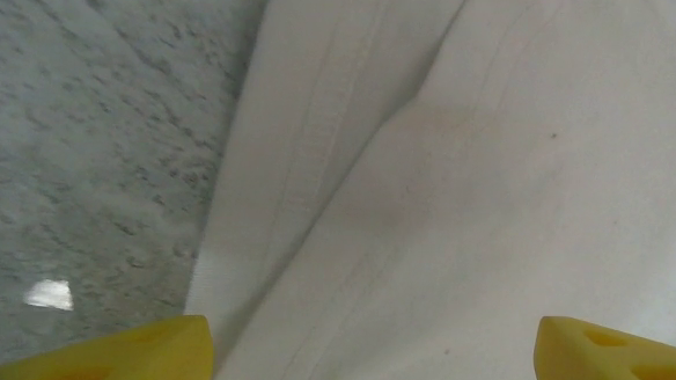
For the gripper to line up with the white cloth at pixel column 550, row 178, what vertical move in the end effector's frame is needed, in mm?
up: 16 mm
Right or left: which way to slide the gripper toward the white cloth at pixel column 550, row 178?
right
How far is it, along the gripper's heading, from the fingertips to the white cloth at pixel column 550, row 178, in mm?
43 mm
